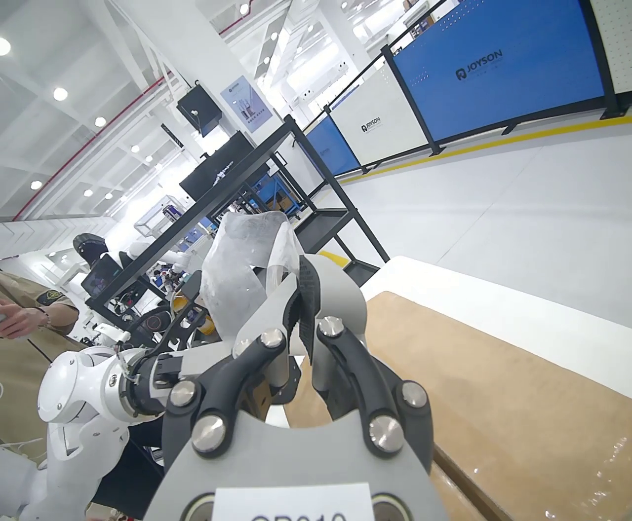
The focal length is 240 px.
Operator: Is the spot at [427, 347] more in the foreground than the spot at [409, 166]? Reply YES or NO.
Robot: YES.
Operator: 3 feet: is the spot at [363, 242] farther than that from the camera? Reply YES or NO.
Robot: YES.
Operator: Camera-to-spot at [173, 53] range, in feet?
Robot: 10.7
